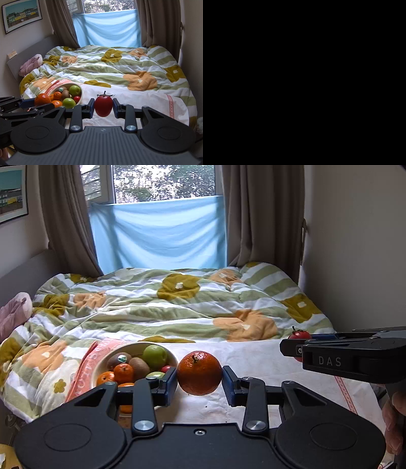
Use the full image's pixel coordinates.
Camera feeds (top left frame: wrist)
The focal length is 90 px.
Judging from the image, how far is the pink soft toy located at x=31, y=63 from the red tomato located at x=103, y=106, in mm? 1295 millimeters
Distance of the spot at x=121, y=95 from the lens, in mm? 403 millimeters
Quick one: depth of the spot at x=93, y=97, in mm? 419 millimeters
Let me check the distance from the spot at x=121, y=95 to the spot at x=110, y=8. Answer in mm. 1423 millimeters
the depth at the pink soft toy located at x=31, y=63, in mm? 986 millimeters
